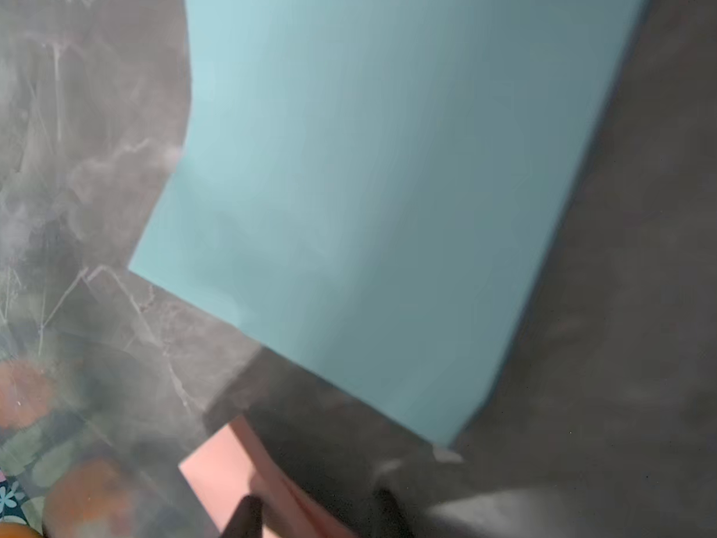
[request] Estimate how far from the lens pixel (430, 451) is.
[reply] 8.1 centimetres.
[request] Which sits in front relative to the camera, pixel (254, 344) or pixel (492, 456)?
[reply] Pixel (492, 456).
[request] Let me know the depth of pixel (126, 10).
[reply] 8.8 centimetres.
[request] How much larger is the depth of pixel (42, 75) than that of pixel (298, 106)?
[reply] 4.5 centimetres.
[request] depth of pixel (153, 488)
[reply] 17.0 centimetres.
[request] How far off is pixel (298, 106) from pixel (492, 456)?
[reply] 6.9 centimetres.
